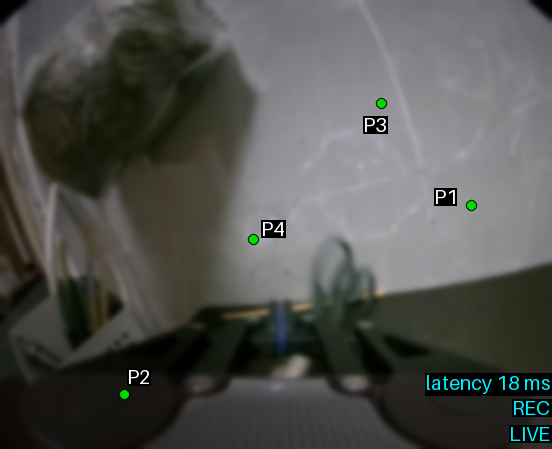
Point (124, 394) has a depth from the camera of 1.6 inches.
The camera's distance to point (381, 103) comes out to 8.9 inches.
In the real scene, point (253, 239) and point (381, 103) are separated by 9.0 inches, point to point.
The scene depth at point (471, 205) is 8.8 inches.
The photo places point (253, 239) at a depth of 13.7 inches.
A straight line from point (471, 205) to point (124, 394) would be 12.1 inches long.
